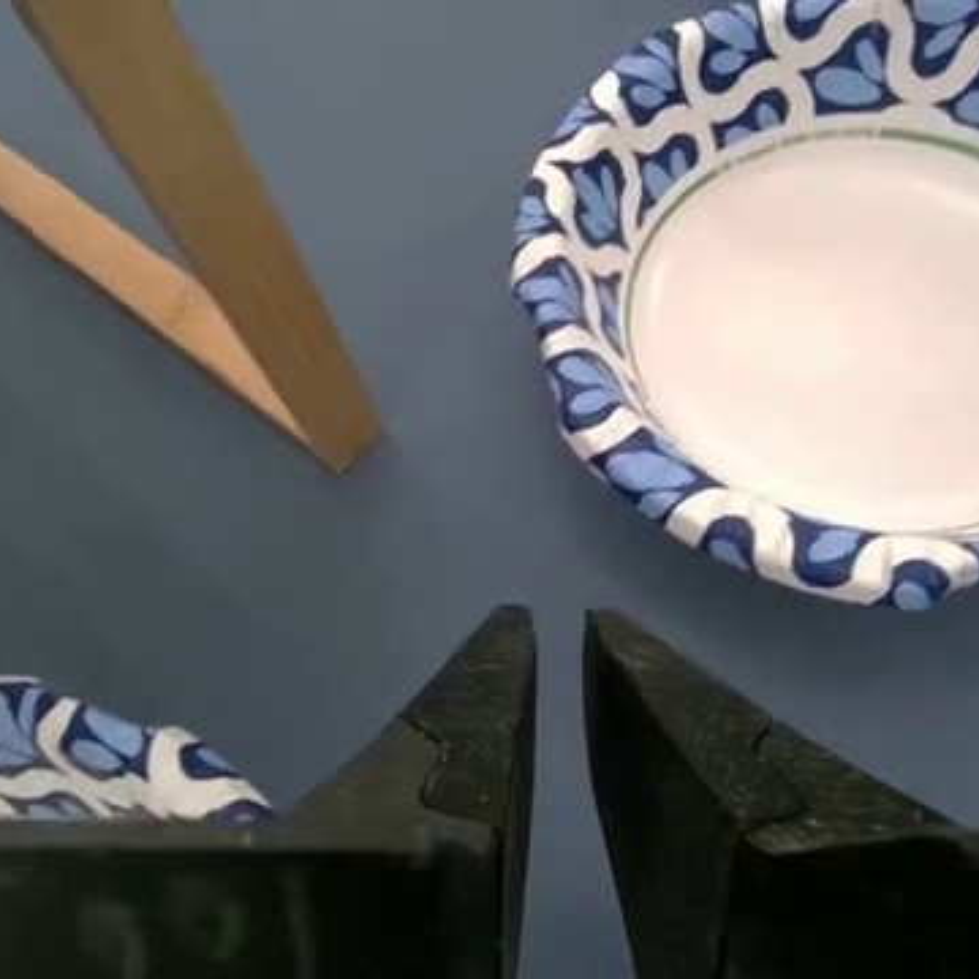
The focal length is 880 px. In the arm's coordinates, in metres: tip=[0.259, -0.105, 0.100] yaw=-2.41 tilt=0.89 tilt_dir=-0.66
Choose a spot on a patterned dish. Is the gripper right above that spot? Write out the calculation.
Patterned dish: pixel (923, 267)
Spot straight below the gripper: (626, 798)
Error right in the image ~ 0.093 m
Error up in the image ~ 0.138 m
Image right, in the arm's axes = (cos(yaw), sin(yaw)) = (cos(-2.41), sin(-2.41)) = (-0.744, -0.668)
Image up, in the arm's axes = (-sin(yaw), cos(yaw)) = (0.668, -0.744)
Move = error right * image right + error up * image up = 0.093 * (-0.744, -0.668) + 0.138 * (0.668, -0.744) = (0.023, -0.165) m
New position = tip + move = (0.259, -0.105) + (0.023, -0.165) = (0.282, -0.270) m
Length of the move = sqrt(0.023**2 + (-0.165)**2) = 0.167 m
Lined up (within 0.02 m)? 0.167 >= 0.02, so no
